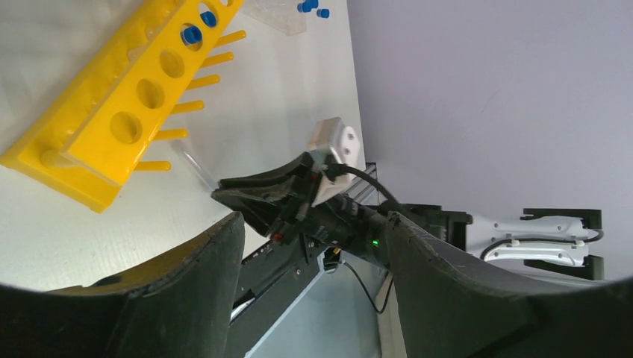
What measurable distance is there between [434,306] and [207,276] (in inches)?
2.61

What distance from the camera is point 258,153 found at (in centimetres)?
46.6

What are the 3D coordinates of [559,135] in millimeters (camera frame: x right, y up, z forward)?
(513, 96, 675)

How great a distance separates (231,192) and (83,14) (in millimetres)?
203

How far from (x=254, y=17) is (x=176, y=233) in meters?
0.321

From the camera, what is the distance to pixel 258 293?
461mm

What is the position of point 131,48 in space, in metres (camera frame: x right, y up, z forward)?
(-0.171, 0.121, 0.290)

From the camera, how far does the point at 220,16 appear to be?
28.3 cm

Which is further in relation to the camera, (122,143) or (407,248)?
(122,143)

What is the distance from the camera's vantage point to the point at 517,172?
28.89 inches

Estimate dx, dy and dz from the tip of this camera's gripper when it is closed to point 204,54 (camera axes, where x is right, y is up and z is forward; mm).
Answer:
(-94, 124, 119)

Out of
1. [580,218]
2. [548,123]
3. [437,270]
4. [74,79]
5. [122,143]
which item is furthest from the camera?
[548,123]

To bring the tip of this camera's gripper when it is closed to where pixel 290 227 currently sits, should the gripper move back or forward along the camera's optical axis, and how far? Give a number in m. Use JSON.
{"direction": "forward", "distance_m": 0.184}

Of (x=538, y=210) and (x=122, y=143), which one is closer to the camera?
(x=122, y=143)

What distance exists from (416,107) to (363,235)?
55.6cm

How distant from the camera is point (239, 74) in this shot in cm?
43.4

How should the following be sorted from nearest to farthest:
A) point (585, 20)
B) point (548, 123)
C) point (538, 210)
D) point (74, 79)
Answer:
1. point (74, 79)
2. point (538, 210)
3. point (585, 20)
4. point (548, 123)

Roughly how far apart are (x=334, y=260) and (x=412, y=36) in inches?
21.49

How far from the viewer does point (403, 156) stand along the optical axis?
33.43 inches

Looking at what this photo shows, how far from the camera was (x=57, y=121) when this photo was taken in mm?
242

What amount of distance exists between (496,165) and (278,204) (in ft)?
2.066

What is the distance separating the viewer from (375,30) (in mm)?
786

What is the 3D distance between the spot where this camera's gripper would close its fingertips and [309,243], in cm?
43.1

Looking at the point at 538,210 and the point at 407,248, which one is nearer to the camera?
the point at 407,248

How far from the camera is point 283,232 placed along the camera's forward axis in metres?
0.344

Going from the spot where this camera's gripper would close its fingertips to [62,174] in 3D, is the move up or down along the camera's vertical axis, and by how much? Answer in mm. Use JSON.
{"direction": "up", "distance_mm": 22}

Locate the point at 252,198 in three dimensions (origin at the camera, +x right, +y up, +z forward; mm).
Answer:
(-69, -19, 338)
